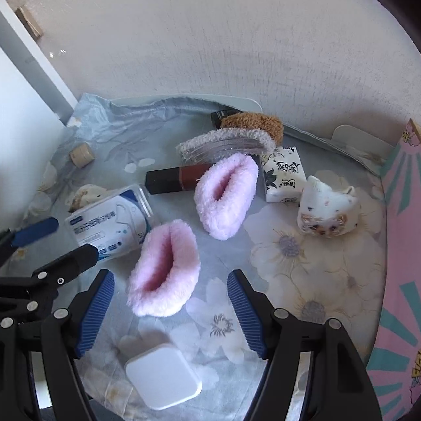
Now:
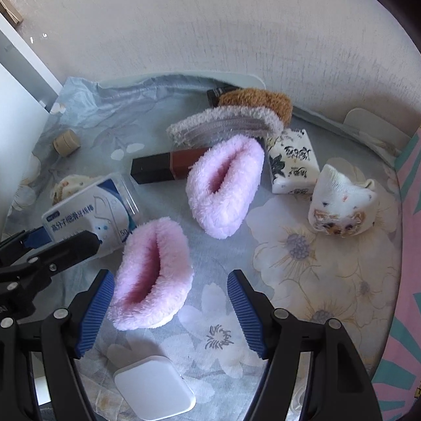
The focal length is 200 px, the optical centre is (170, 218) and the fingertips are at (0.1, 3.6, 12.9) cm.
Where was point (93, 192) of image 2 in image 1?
[115, 200]
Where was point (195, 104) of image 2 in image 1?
[200, 125]
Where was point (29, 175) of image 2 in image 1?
[46, 182]
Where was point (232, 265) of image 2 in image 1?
[232, 262]
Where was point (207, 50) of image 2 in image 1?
[212, 76]
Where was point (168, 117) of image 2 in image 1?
[176, 136]
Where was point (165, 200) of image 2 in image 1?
[174, 208]
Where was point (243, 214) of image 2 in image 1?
[241, 219]
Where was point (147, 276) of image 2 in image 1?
[162, 268]
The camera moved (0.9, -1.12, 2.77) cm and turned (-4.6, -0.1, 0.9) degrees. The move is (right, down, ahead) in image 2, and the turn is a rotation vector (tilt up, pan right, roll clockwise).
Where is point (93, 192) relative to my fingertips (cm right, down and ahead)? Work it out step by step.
Match in image 1: (115, 200)
Lens distortion: too large to triangulate
Depth by eye ≈ 14.8 cm
Right of the camera ≈ -6.0 cm
Down from the camera ≈ -2.0 cm
Offset = (right, down, depth) − fingertips = (-6.0, -2.0, 14.8) − (0.1, 3.6, 12.9) = (-6.1, -5.6, 1.9) cm
If I closed now, would that point be between the fingertips? no
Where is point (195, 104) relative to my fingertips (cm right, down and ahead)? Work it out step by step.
Match in image 1: (200, 125)
Lens distortion: too large to triangulate
Depth by eye ≈ 21.1 cm
Right of the camera ≈ 3.1 cm
Down from the camera ≈ -13.7 cm
Offset = (right, down, depth) − fingertips = (3.1, -13.7, 21.1) − (0.1, 3.6, 12.9) = (3.0, -17.3, 8.2) cm
If I closed now, would that point be between the fingertips? no
